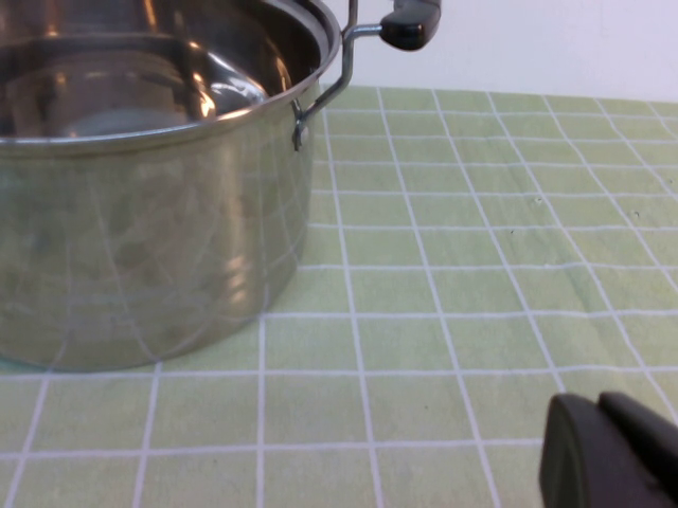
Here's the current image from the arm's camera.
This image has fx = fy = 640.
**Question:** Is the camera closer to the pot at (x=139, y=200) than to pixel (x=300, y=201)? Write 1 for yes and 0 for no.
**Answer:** 1

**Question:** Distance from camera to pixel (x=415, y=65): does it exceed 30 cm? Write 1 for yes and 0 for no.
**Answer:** 1

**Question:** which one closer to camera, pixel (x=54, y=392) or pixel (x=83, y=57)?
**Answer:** Pixel (x=54, y=392) is in front.

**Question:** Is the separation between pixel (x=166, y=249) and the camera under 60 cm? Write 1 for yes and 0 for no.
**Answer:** 1

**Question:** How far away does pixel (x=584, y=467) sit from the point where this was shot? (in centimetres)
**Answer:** About 9.0 cm.

